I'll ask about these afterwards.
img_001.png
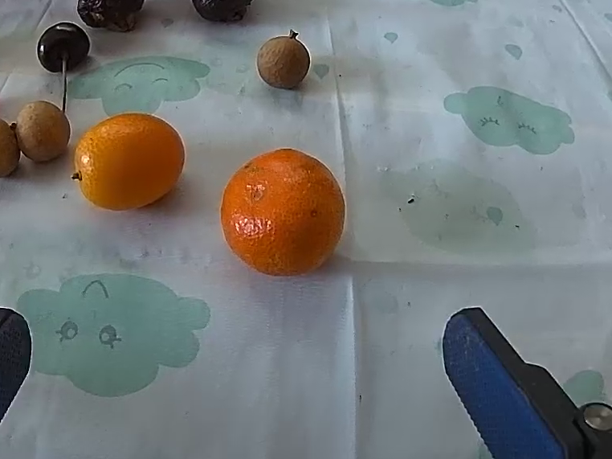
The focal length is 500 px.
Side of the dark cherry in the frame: left.
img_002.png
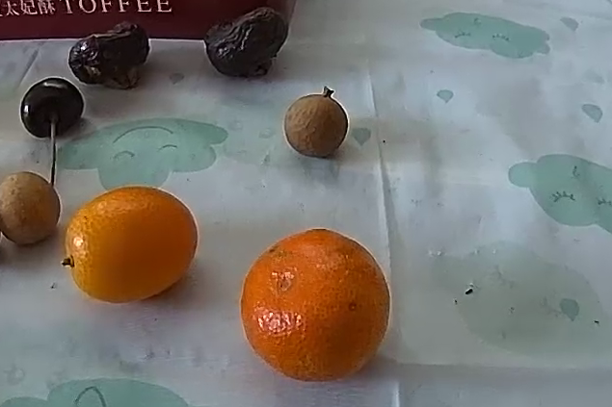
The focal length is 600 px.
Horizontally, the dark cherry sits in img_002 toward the left.
